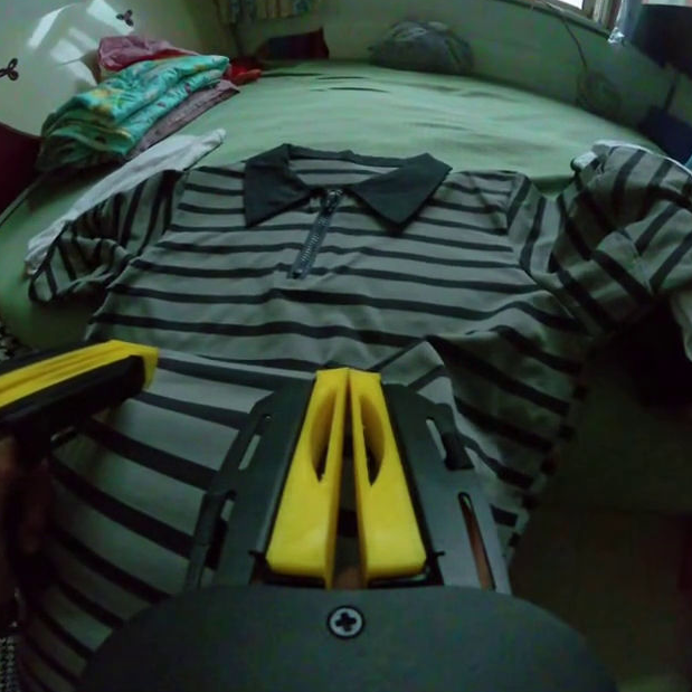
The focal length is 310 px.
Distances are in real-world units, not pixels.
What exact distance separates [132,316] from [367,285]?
0.919ft

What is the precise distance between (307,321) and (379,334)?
67 mm

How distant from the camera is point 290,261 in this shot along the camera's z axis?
0.336m

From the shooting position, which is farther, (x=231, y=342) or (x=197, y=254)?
(x=197, y=254)

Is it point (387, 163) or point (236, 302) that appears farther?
point (387, 163)

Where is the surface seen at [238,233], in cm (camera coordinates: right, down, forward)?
(-13.7, -14.6, 38.0)

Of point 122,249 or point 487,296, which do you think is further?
point 122,249

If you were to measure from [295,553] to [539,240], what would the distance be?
0.424 metres

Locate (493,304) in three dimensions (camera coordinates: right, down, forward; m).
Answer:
(0.147, -0.044, 0.293)

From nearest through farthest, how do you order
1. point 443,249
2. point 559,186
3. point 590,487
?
1. point 590,487
2. point 443,249
3. point 559,186

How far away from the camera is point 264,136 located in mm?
556

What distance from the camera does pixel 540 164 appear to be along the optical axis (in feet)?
1.590

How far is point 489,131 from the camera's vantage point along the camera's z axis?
565 mm

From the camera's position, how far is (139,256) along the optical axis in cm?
38.0

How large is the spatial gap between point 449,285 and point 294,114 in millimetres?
642

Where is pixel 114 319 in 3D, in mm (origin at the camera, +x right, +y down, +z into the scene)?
(-287, -41, 332)

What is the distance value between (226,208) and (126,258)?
153 millimetres

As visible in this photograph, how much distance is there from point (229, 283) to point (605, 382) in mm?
406

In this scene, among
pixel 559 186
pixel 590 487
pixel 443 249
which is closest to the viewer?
pixel 590 487

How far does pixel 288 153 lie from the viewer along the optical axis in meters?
0.462

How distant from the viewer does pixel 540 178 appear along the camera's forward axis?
41.0cm

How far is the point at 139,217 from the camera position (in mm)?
400

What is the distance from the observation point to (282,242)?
1.181ft
